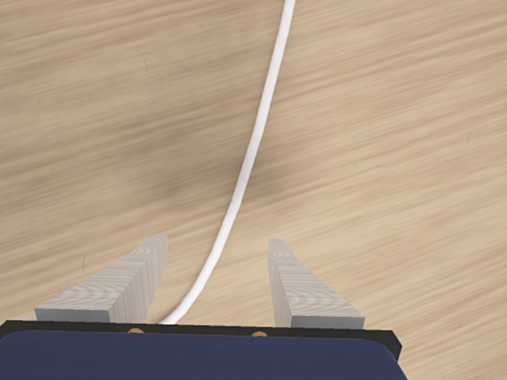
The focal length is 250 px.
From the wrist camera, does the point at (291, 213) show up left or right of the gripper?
From what I can see, right.
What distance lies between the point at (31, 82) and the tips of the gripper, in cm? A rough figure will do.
roughly 16 centimeters
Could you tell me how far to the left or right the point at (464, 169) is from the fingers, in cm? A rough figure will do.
That's 18 centimeters to the right.
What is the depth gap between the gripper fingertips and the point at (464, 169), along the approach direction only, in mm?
71 millimeters forward.
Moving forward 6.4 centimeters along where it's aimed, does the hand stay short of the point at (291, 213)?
No.
